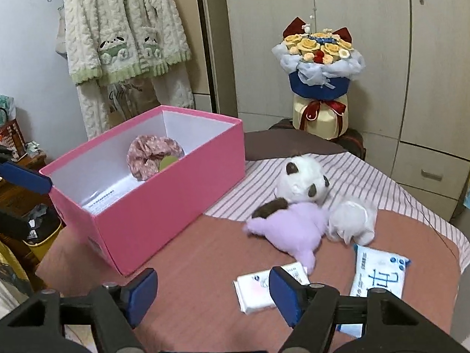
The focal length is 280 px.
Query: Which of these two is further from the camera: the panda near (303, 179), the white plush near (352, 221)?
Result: the panda
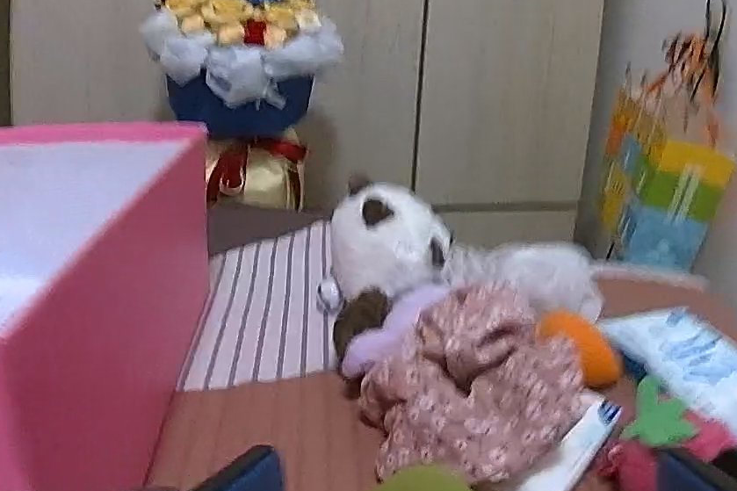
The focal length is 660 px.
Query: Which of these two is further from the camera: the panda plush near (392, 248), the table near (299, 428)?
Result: the panda plush
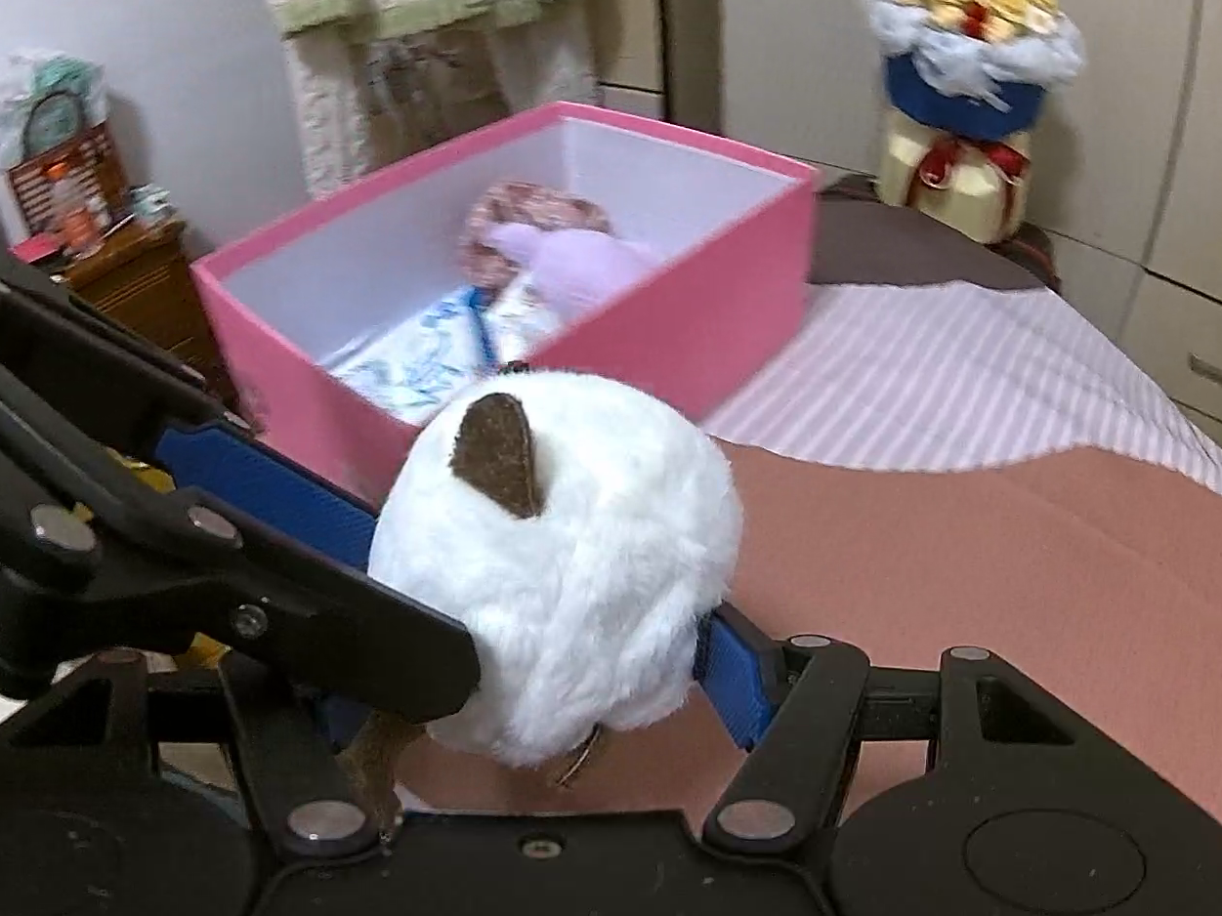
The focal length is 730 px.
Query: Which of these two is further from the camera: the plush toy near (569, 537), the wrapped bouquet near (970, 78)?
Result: the wrapped bouquet
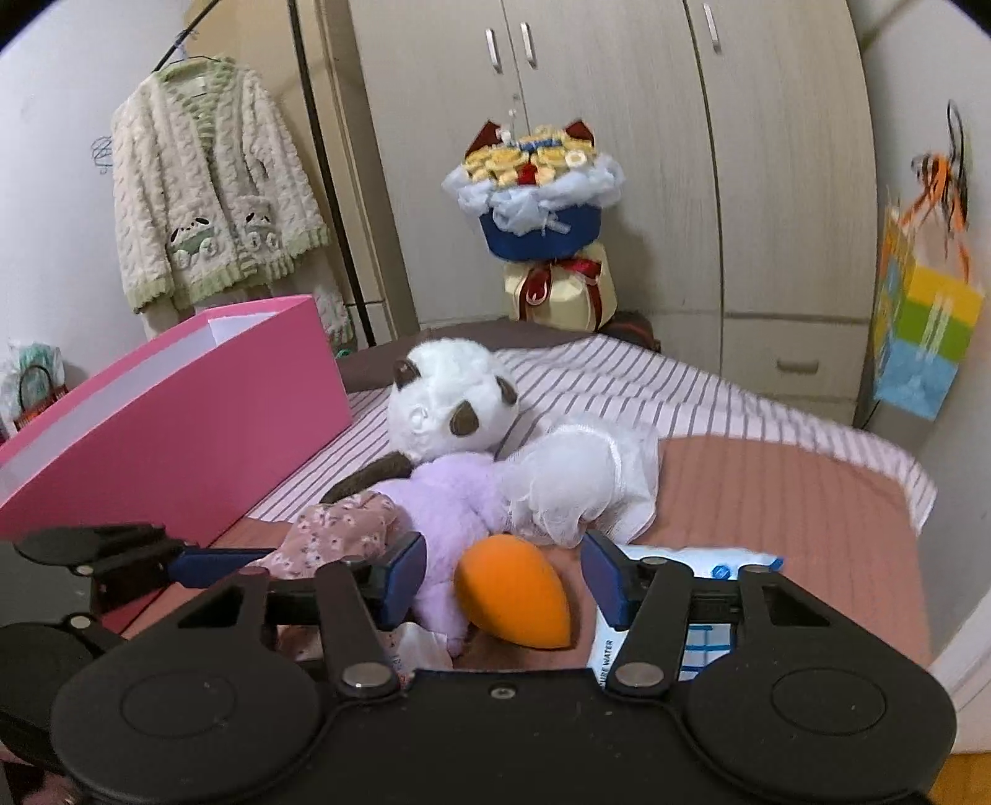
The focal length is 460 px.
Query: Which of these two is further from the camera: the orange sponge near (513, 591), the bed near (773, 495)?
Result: the bed
